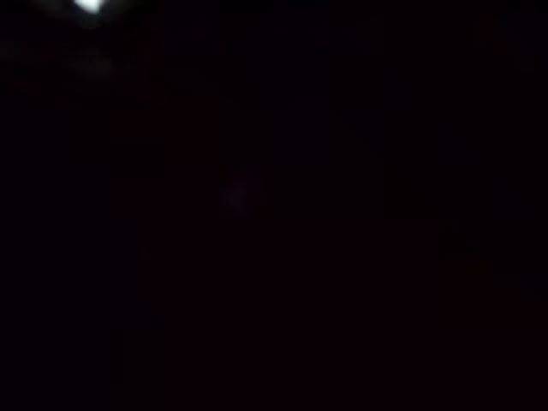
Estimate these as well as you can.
[INFO] camera depth of the spot at pixel column 98, row 62: 2.9 cm
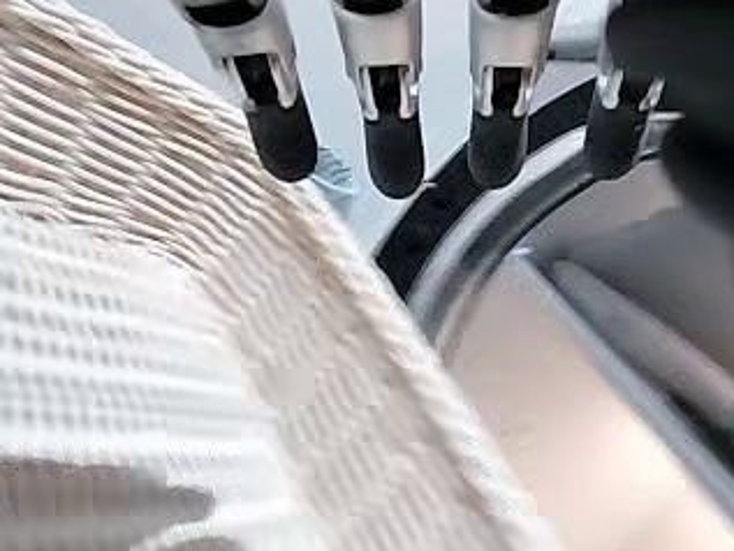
[INFO] camera depth of the spot at pixel column 59, row 142: 28.5 cm
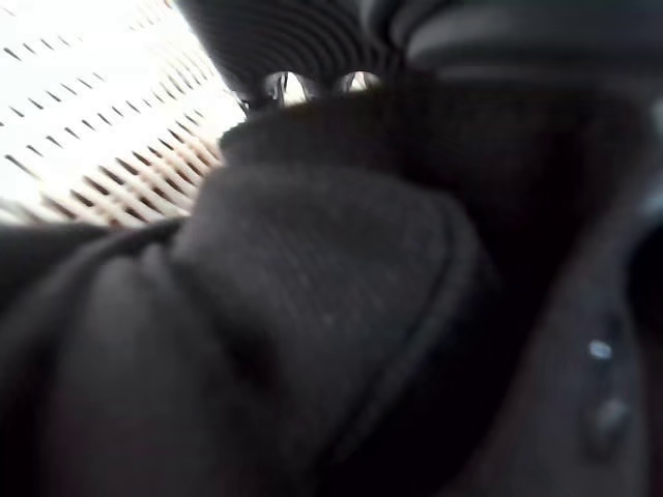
[INFO] camera depth of the spot at pixel column 607, row 178: 7.4 cm
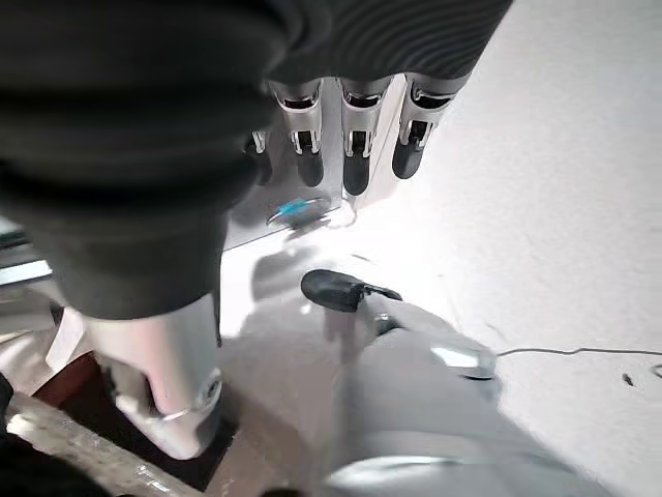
[INFO] camera depth of the spot at pixel column 540, row 205: 56.0 cm
